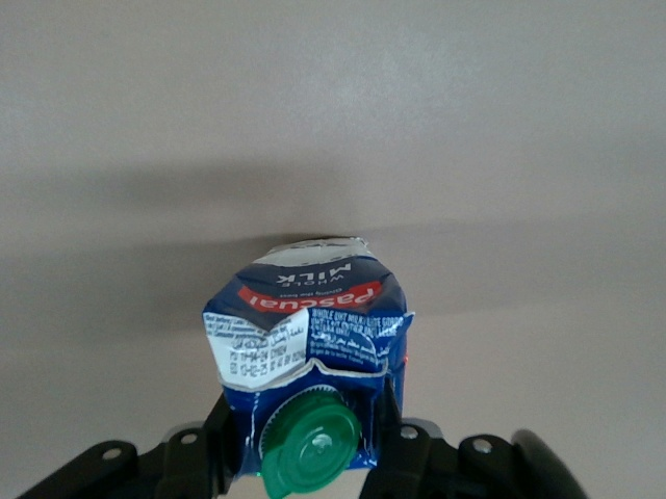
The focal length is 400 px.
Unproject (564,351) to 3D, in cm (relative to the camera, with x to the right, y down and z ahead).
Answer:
(20.7, 9.1, 36.1)

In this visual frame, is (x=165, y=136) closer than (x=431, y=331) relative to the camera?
Yes

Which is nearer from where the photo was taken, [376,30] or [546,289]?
[376,30]

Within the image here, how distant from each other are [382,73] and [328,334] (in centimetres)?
22.1

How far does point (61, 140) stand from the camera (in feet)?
0.917

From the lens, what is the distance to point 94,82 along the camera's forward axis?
271 millimetres

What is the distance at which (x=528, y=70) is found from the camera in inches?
11.46

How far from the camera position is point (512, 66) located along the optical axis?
0.950 ft

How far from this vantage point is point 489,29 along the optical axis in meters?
0.282

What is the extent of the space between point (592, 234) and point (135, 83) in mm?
369

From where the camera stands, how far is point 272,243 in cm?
31.2

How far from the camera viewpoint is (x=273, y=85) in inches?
11.05

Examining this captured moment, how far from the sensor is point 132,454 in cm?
10.7

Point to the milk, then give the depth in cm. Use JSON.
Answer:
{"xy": [307, 348], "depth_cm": 13.0}

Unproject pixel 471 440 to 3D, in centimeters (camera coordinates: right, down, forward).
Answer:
(3.7, 5.2, 11.0)

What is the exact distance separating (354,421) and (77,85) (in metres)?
0.285

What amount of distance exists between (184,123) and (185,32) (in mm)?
58

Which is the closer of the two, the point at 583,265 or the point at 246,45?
the point at 246,45
